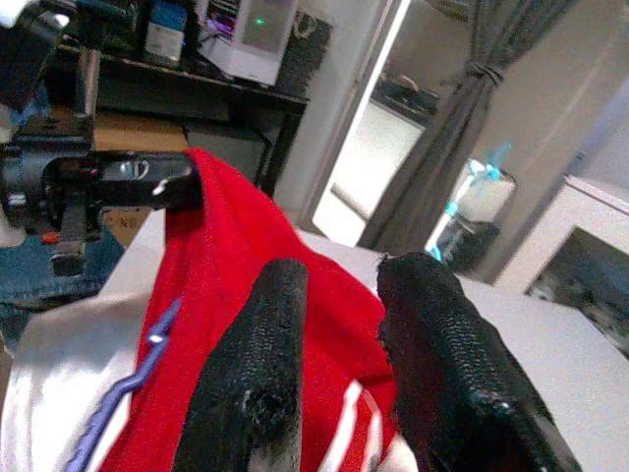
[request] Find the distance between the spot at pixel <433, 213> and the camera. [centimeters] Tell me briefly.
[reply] Depth: 132.5 centimeters.
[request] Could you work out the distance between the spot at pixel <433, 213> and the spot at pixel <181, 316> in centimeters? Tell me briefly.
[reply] Looks like 124.5 centimeters.
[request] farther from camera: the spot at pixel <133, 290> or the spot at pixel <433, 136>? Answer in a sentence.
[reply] The farther one is the spot at pixel <433, 136>.
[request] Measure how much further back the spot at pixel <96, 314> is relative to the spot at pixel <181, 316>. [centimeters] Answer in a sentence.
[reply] The spot at pixel <96, 314> sits 13.0 centimeters further back.
